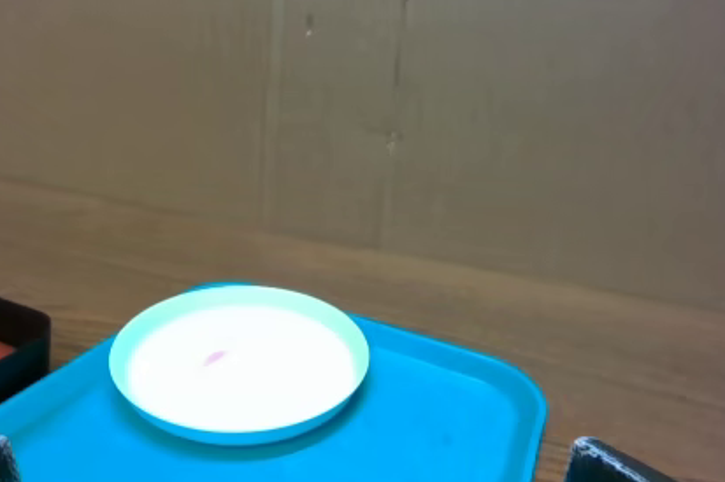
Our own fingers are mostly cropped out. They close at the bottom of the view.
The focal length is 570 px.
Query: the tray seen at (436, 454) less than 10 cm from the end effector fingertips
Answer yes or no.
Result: No.
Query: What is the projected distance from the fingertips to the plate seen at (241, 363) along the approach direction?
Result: About 282 mm.
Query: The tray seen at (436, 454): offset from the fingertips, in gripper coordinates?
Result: Right by 90 mm, down by 183 mm and forward by 197 mm.
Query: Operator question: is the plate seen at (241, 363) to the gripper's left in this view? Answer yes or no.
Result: Yes.
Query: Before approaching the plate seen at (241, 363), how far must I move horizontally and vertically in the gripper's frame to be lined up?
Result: Left by 37 mm and down by 176 mm.
